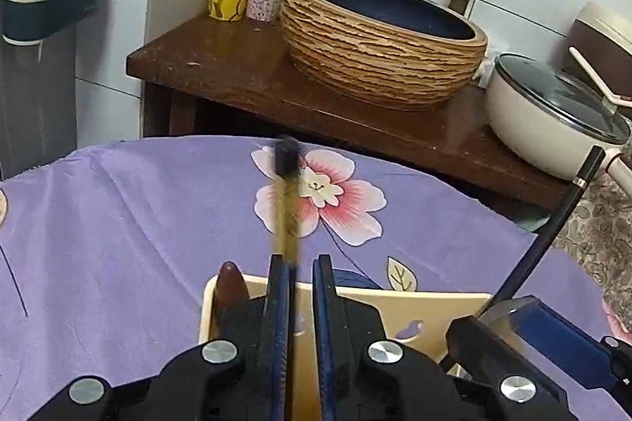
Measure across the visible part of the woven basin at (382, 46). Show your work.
Physical size ≈ 33.1 cm
Edge pixels: (281, 12), (471, 76)
Size in the image = √((471 − 281)² + (76 − 12)²) = 200 px
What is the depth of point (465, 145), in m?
0.66
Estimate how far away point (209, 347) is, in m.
0.08
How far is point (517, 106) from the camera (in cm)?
61.1
